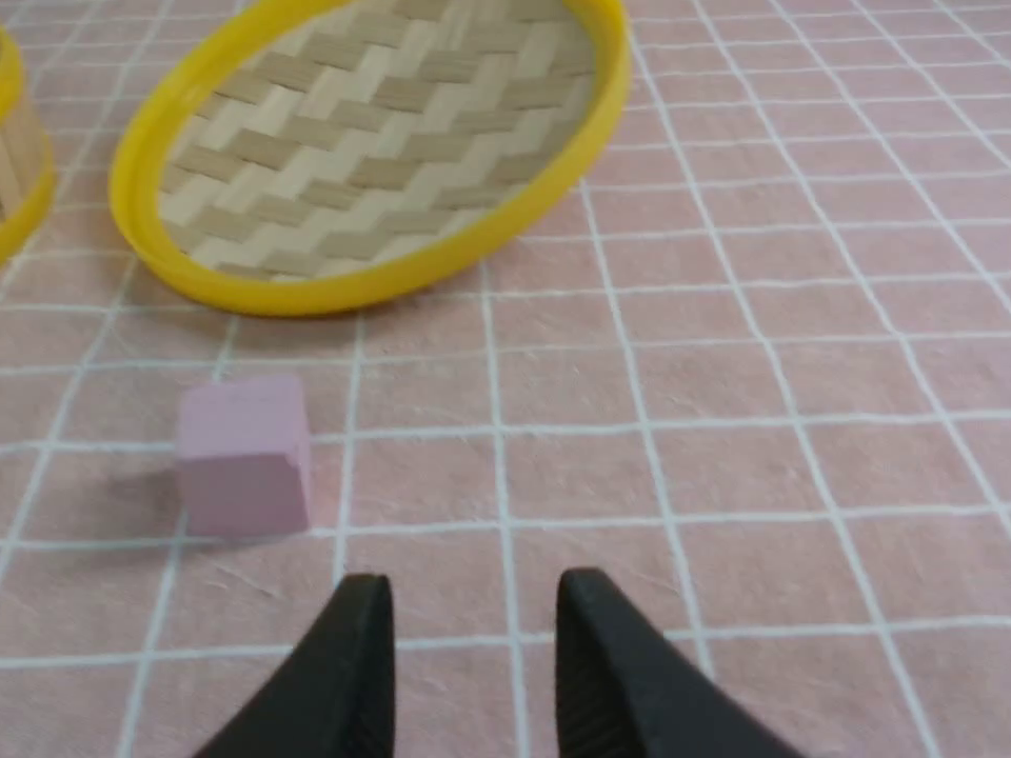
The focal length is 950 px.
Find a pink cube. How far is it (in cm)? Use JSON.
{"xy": [244, 455], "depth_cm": 25.5}
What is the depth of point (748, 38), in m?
0.525
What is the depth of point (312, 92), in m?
0.445
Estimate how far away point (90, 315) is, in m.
0.366
